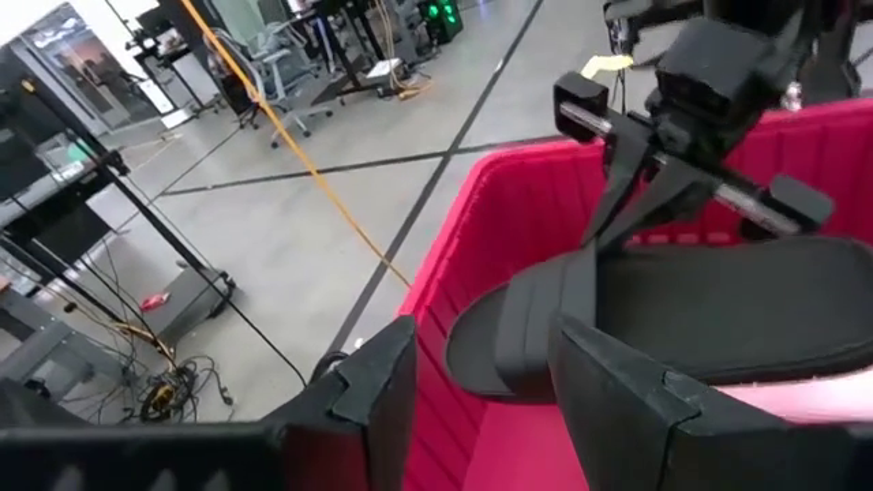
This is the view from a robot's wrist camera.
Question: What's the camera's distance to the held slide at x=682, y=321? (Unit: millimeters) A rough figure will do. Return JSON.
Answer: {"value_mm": 250}

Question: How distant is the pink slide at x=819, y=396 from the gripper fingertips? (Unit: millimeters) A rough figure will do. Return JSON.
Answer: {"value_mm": 400}

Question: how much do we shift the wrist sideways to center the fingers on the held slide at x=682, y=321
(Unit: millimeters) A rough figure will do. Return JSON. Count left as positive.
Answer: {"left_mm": -128}

